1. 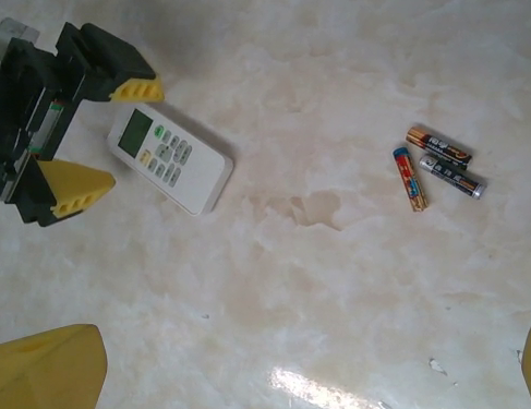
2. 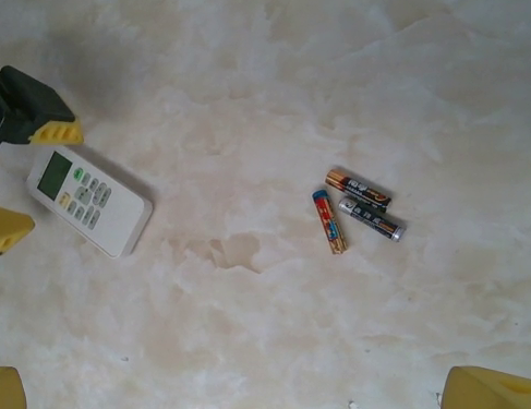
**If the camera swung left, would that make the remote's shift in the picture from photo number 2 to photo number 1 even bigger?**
yes

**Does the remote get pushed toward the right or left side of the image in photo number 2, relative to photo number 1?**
left

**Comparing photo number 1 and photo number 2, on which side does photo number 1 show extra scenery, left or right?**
left

